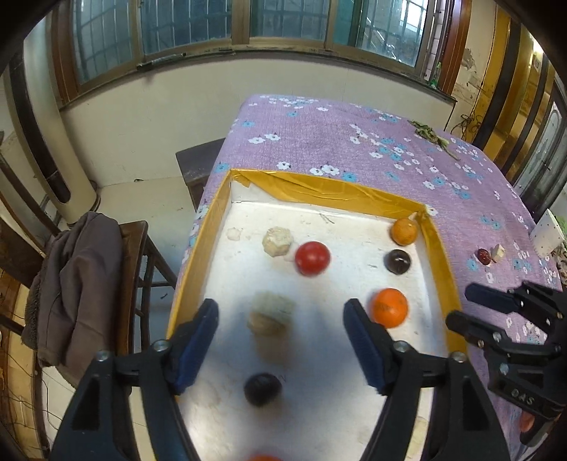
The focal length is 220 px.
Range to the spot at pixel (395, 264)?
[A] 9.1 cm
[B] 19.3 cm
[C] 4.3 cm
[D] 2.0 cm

B

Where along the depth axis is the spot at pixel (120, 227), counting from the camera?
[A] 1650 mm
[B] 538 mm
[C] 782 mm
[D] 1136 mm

B

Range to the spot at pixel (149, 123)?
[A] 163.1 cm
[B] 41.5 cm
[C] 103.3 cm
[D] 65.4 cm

C

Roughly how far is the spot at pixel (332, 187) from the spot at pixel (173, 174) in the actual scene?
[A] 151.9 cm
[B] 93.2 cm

A

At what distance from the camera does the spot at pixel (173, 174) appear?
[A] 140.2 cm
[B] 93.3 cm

A

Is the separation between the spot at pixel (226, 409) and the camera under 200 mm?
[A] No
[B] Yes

B

